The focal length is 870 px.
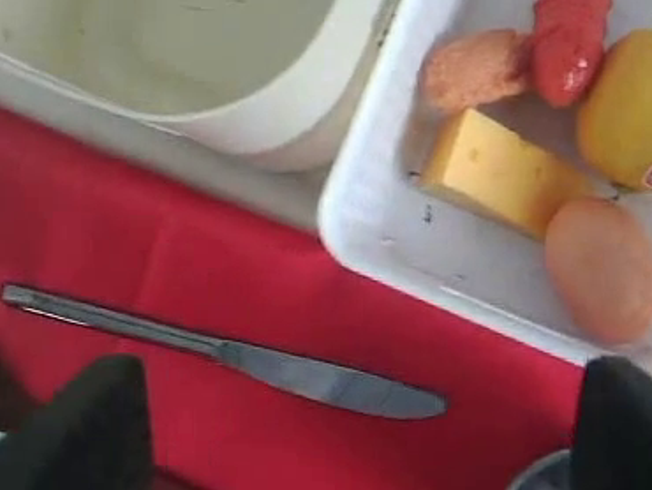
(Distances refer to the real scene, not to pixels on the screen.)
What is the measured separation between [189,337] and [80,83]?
0.432 ft

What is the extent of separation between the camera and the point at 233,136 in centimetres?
28.9

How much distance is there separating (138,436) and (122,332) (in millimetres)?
296

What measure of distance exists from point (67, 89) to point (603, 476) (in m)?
0.238

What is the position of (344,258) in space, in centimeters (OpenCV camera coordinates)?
(0.6, 0.4, 29.7)

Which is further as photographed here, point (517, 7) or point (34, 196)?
point (34, 196)

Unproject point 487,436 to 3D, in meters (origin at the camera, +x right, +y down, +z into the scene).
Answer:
(0.067, 0.079, 0.365)

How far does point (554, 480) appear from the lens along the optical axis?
35.7 centimetres

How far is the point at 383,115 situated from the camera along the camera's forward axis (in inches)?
12.37

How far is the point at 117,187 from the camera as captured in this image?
1.323ft

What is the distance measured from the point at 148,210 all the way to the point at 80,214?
0.034 meters

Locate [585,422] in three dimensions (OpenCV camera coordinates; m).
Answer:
(0.034, 0.023, 0.115)

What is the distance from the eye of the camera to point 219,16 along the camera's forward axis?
1.342ft

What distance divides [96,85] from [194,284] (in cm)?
10.8

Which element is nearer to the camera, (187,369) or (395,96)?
(395,96)

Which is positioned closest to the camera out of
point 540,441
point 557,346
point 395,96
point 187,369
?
point 557,346

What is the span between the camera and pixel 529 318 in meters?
0.368

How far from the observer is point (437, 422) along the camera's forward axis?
0.371m

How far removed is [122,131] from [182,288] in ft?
0.269

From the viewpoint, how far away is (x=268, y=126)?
0.948ft

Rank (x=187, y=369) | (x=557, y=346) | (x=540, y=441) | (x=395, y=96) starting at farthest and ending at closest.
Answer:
(x=187, y=369) → (x=540, y=441) → (x=395, y=96) → (x=557, y=346)

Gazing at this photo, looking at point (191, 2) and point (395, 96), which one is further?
point (191, 2)

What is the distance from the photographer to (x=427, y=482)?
36.9cm
